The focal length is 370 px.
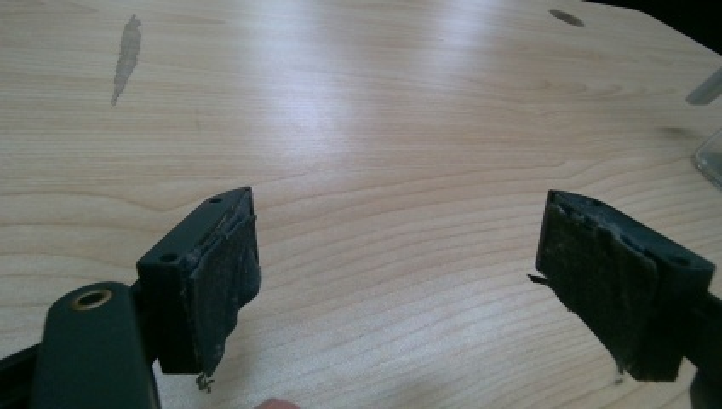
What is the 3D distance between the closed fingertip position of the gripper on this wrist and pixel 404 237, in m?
0.048

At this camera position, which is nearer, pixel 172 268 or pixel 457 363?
pixel 172 268

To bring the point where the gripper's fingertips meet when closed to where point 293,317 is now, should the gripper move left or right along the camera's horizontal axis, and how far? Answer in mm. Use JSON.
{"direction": "left", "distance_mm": 32}

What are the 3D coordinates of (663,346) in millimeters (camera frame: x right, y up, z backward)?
(56, -26, -68)

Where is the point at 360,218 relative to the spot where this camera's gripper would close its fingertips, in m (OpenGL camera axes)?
(-0.010, -0.004, -0.047)

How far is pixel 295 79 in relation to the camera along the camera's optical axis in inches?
8.49

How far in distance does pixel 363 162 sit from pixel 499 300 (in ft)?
0.287

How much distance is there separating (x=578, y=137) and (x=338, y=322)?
0.733 feet

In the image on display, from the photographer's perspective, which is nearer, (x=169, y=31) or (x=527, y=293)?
(x=527, y=293)

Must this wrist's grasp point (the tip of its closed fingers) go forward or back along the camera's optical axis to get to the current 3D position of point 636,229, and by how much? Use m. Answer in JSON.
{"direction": "back", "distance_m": 0.037}

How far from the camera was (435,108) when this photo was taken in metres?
0.233

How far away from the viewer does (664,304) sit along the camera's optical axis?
2.56 inches

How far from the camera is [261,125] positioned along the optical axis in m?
0.182

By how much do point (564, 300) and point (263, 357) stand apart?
0.087 meters

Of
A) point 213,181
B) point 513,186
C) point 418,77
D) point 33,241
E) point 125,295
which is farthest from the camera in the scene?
point 418,77

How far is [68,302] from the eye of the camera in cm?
6.0

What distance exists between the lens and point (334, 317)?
126 mm

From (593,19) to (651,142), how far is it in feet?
1.016

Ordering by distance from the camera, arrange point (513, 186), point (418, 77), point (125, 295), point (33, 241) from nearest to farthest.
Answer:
point (125, 295), point (33, 241), point (513, 186), point (418, 77)

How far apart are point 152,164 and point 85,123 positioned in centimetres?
3.6

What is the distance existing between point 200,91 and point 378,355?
154 mm

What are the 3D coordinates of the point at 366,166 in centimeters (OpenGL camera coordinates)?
(0.3, 1.9, -18.1)

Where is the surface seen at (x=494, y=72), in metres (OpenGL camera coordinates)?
(0.106, 0.105, -0.292)

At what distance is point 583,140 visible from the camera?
25.4cm

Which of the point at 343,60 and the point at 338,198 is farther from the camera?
the point at 343,60

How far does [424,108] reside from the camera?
230 mm

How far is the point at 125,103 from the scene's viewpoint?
0.169 metres
